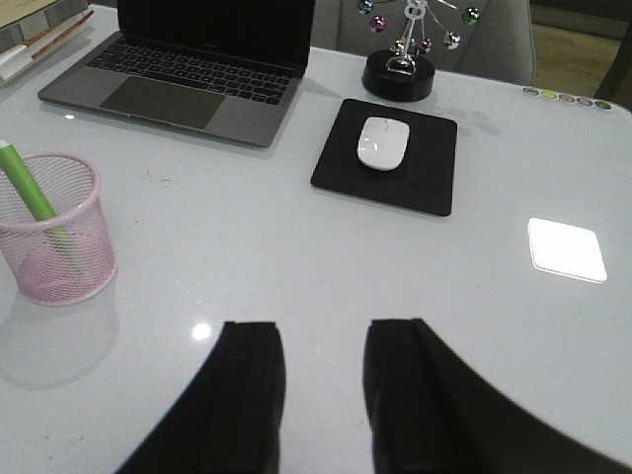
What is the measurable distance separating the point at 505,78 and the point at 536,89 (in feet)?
0.24

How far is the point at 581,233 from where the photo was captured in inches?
21.62

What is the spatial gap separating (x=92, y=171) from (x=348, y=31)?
2.306 feet

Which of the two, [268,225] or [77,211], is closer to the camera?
[77,211]

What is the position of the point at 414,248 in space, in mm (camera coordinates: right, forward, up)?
(105, 506, -24)

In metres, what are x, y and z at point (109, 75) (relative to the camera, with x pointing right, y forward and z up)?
(-0.278, 0.669, 0.205)

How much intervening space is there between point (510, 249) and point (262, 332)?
46.8cm

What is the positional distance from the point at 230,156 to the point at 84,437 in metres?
0.34

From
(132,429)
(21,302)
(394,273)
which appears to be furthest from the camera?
(394,273)

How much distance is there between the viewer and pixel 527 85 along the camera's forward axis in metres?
0.81

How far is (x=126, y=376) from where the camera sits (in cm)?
37.8

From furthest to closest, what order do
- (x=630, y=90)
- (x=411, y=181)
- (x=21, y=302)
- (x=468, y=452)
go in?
(x=630, y=90)
(x=411, y=181)
(x=21, y=302)
(x=468, y=452)

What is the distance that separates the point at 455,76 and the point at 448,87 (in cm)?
4.1

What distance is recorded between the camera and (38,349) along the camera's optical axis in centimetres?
38.7

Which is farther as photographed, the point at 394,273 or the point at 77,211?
the point at 394,273

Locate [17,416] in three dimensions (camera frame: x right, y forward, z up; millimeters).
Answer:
(-211, 350, -136)

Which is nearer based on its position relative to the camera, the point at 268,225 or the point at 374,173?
the point at 268,225

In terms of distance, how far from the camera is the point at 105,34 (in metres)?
0.78

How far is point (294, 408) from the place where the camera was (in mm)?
373

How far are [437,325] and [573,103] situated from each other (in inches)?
20.28

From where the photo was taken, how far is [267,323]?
12.0 cm

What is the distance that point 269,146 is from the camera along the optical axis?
0.60m

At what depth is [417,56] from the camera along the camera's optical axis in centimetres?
73.6
